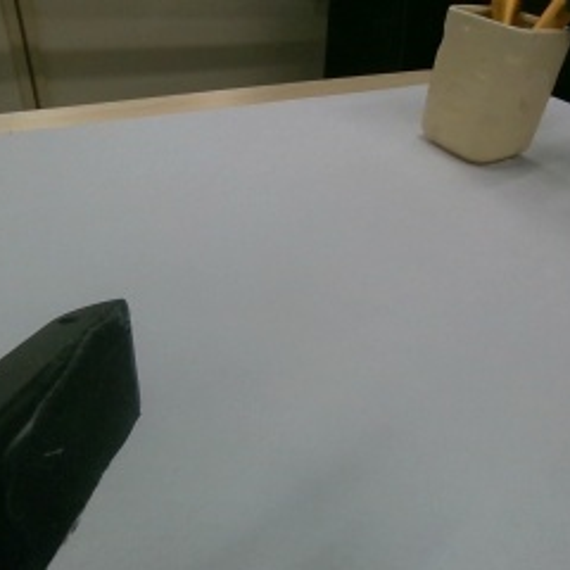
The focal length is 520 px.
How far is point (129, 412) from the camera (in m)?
0.084
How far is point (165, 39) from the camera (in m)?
1.507
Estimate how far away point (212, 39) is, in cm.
160.2
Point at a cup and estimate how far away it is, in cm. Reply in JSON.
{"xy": [499, 60], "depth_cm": 38.6}
